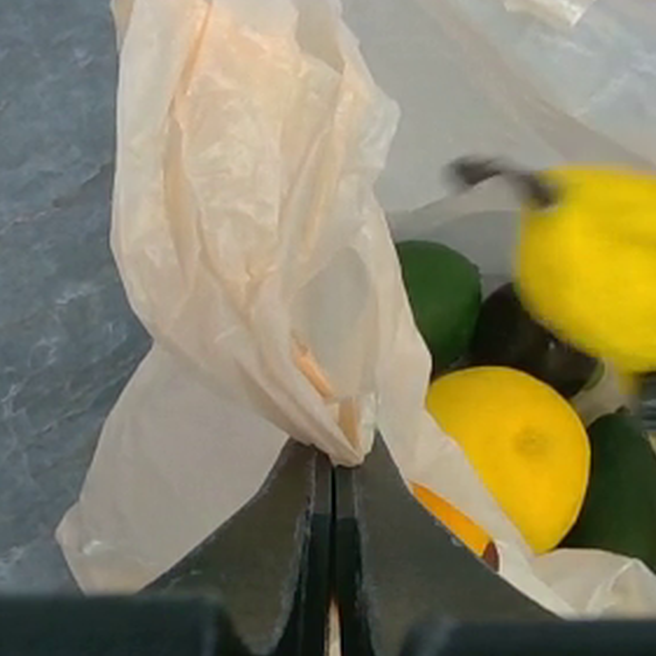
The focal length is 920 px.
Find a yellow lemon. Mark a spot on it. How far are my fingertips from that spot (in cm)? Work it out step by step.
Where the fingertips would meet: at (336, 438), depth ≈ 14.9 cm
Yellow lemon: at (517, 430), depth ≈ 33.3 cm
Ahead = object depth - fingertip depth = 33.3 - 14.9 = 18.4 cm
Right of the fingertips ≈ 6.3 cm
Down from the fingertips ≈ 2.0 cm
Total distance = √(ahead² + right² + down²) = √(18.4² + 6.3² + 2.0²) = 19.6 cm
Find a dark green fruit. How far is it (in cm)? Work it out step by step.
Pixel: (512, 342)
Edge pixels: (478, 312), (573, 395)
Size in the image = √((573 - 478)² + (395 - 312)²) = 126 px
Actual size ≈ 5.9 cm
Distance = focal length × actual size / size in the image = 920 × 5.9 / 126 = 43.1 cm
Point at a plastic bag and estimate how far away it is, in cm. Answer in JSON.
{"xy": [304, 92], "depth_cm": 12.8}
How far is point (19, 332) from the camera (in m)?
0.426
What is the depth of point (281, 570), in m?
0.086
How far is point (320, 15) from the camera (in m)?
0.138
